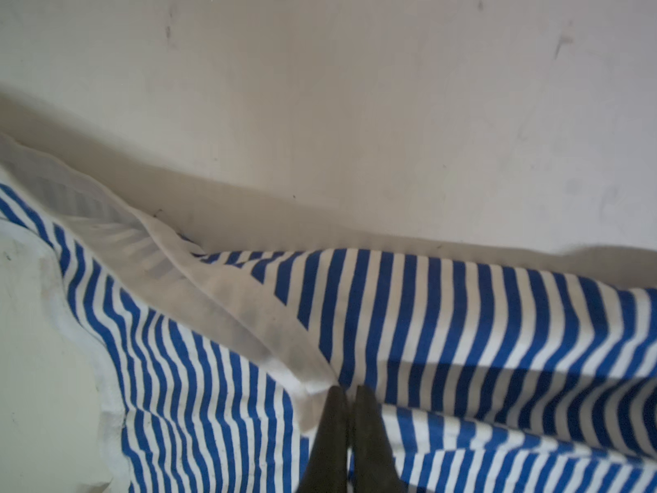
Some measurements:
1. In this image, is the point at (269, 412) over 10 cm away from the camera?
yep
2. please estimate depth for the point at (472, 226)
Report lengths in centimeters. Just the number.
10.5
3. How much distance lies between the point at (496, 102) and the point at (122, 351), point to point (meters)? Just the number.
0.203
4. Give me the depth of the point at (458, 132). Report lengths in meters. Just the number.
0.097
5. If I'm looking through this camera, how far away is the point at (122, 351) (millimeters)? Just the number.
154
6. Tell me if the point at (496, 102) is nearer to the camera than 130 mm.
yep
